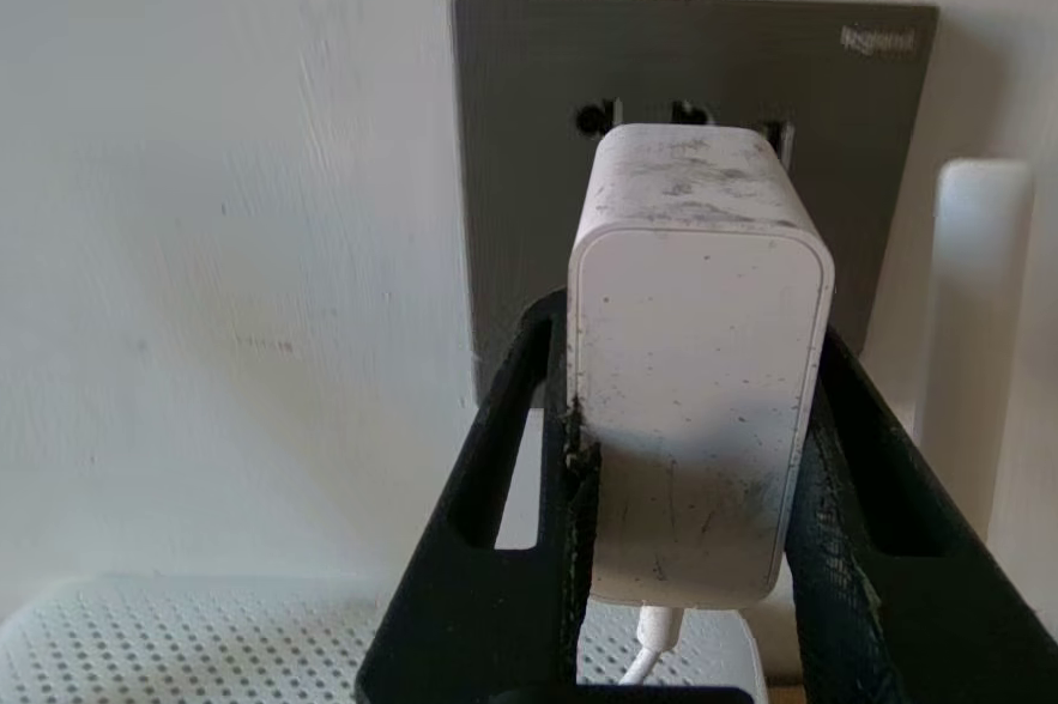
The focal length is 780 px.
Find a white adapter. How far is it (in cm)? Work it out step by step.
Location: (703, 265)
Endpoints: (568, 358), (815, 375)
Size in the image = √((815 - 568)² + (375 - 358)²) = 248 px
Actual size ≈ 3.0 cm
Depth = focal length × actual size / size in the image = 780 × 3.0 / 248 = 9.4 cm
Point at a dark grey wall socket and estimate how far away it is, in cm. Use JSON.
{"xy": [799, 70], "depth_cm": 15.0}
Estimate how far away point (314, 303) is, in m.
0.18
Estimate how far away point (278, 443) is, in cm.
19.8
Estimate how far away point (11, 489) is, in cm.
20.2
